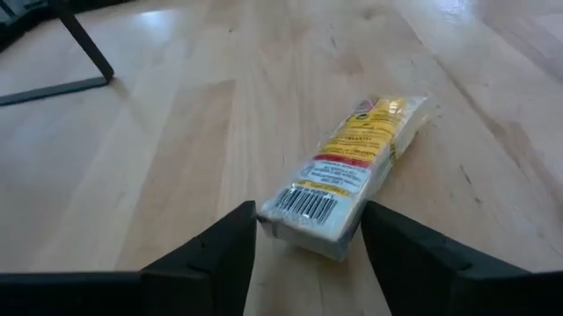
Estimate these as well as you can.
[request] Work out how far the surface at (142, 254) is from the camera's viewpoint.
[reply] 13.4 cm
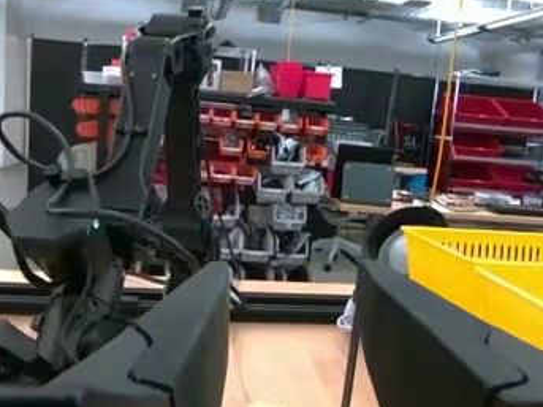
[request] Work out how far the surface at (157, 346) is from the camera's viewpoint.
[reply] 6.8 cm
